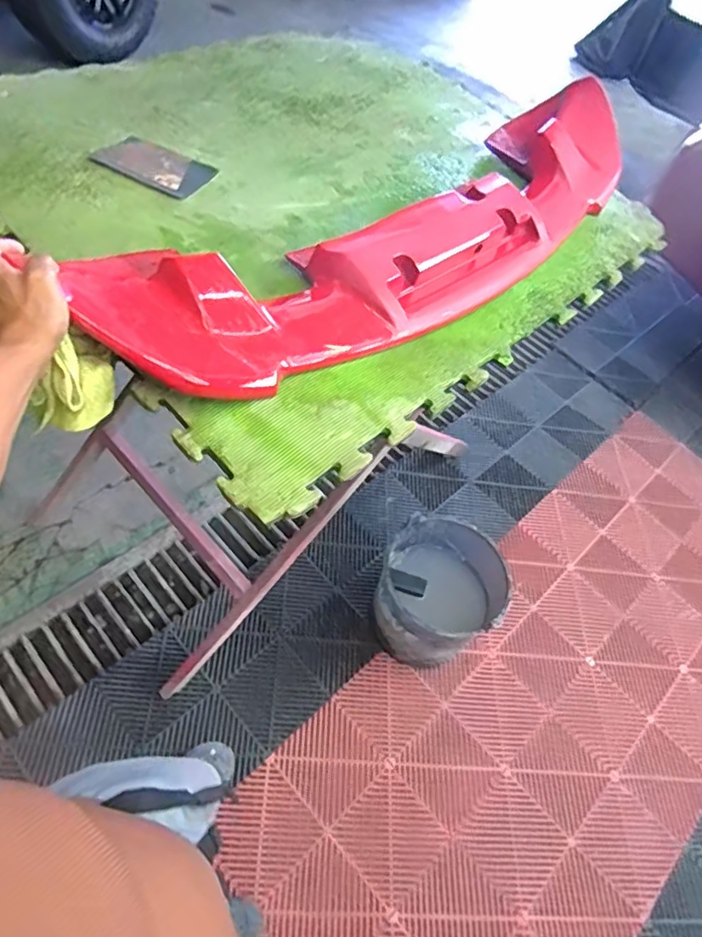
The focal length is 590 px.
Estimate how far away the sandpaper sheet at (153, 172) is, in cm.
86.7
